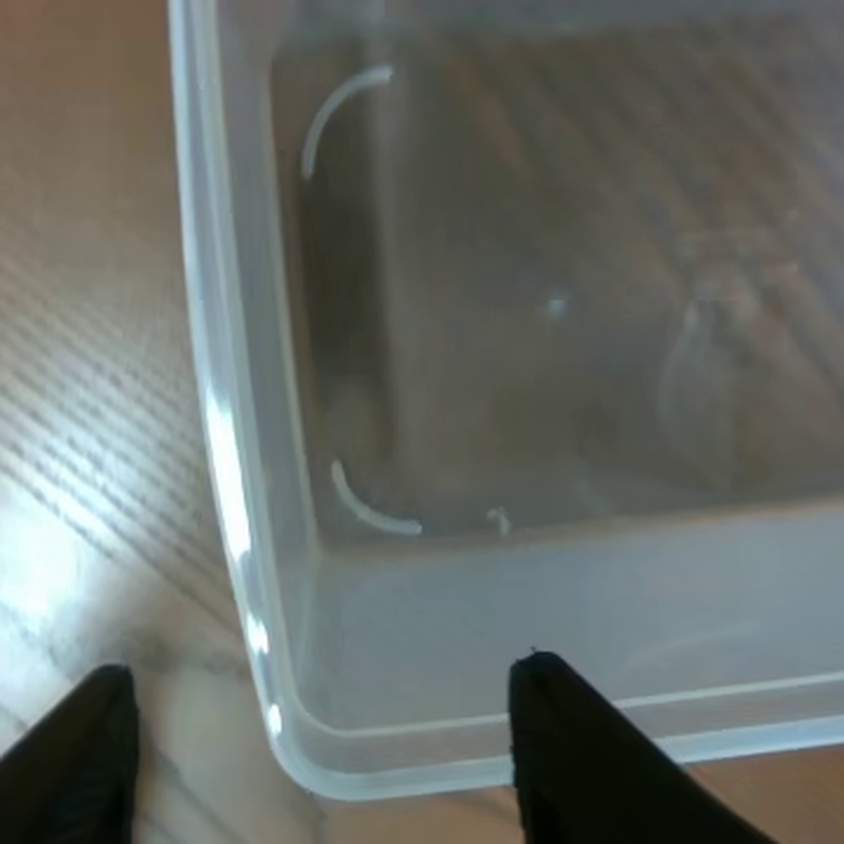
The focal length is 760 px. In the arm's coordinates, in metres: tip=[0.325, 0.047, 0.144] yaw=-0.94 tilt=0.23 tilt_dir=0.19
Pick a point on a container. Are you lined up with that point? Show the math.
Container: at (641, 259)
Spot straight below the gripper: (301, 405)
Offset right in the image ≈ 0.109 m
Offset up in the image ≈ 0.048 m
Image right, in the arm's axes = (cos(yaw), sin(yaw)) = (cos(-0.94), sin(-0.94)) = (0.590, -0.808)
Image up, in the arm's axes = (-sin(yaw), cos(yaw)) = (0.808, 0.590)
Move = offset right × image right + offset up × image up = 0.109 × (0.590, -0.808) + 0.048 × (0.808, 0.590) = (0.103, -0.060) m
Goal = tip + move = (0.325, 0.047) + (0.103, -0.060) = (0.428, -0.013) m
Distance to move = √(0.103² + (-0.060)²) = 0.119 m
Lined up (within 0.02 m)? 0.119 ≥ 0.02, so no
